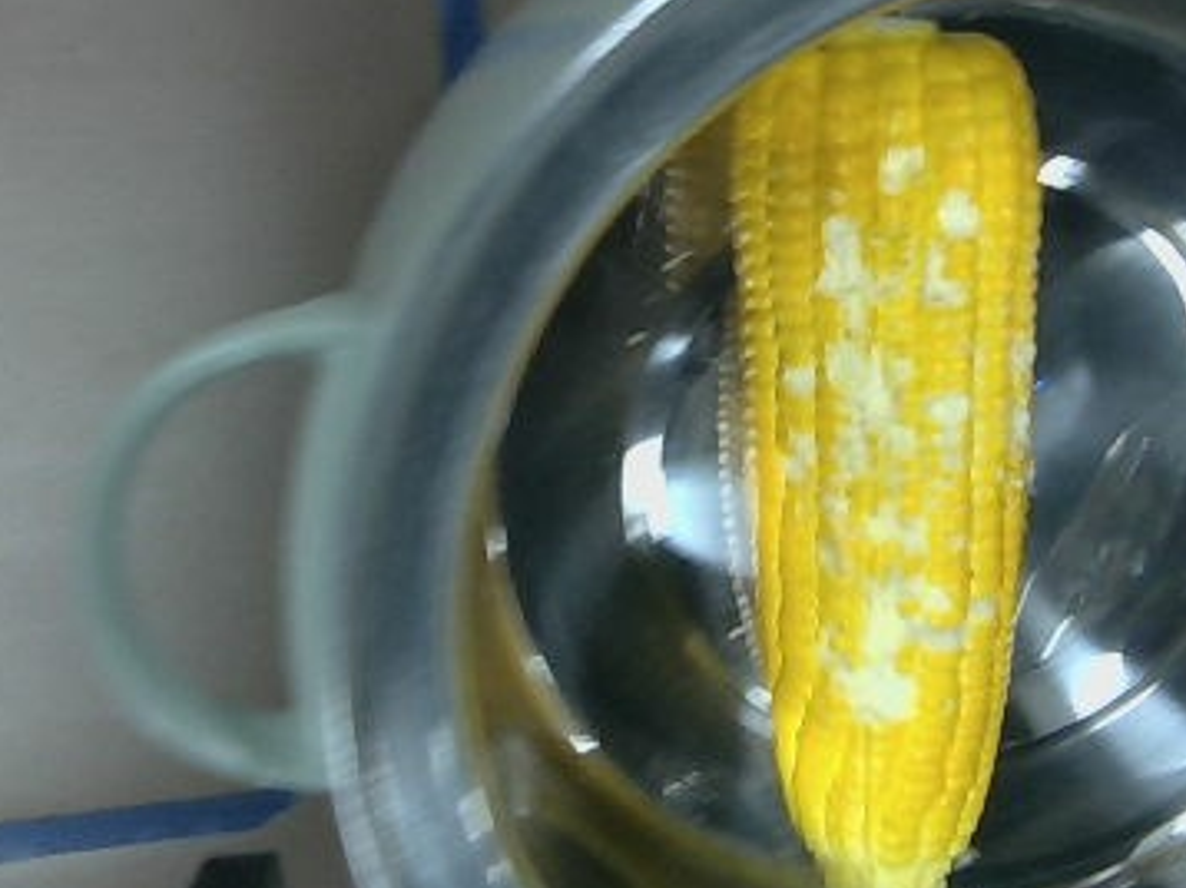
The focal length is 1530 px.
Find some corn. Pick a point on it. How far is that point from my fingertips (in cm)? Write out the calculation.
Where the fingertips would meet: at (740, 884), depth ≈ 16.0 cm
Corn: at (889, 144), depth ≈ 26.6 cm
Forward = object depth − fingertip depth = 26.6 − 16.0 = 10.6 cm
Right of the fingertips ≈ 3.4 cm
Down from the fingertips ≈ -9.0 cm
Straight-line distance = √(forward² + right² + down²) = √(10.6² + 3.4² + (-9.0)²) = 14.3 cm
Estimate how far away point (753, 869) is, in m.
0.320
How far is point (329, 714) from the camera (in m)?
0.226
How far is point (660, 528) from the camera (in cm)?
32.0
